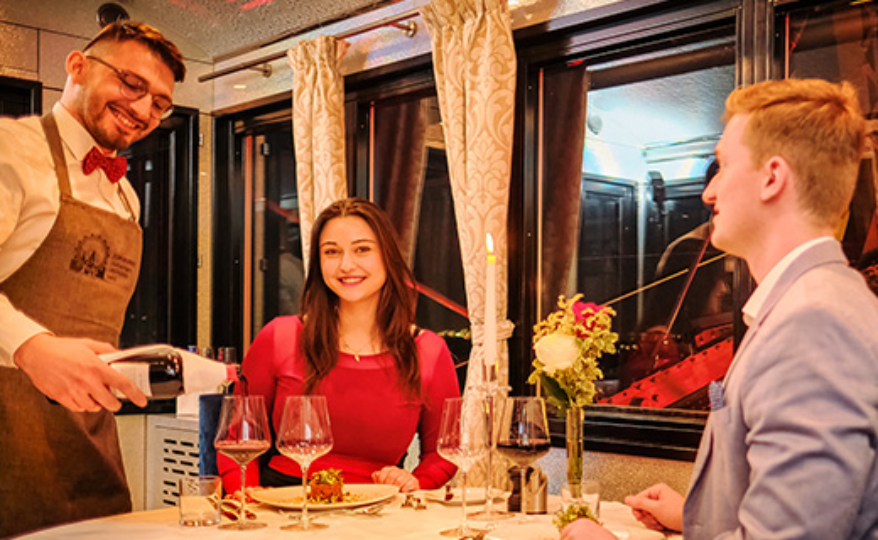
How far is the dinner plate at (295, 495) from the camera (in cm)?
207.0
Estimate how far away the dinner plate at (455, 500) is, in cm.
213.1
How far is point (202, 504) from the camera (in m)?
1.828
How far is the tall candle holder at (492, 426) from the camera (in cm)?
184.8
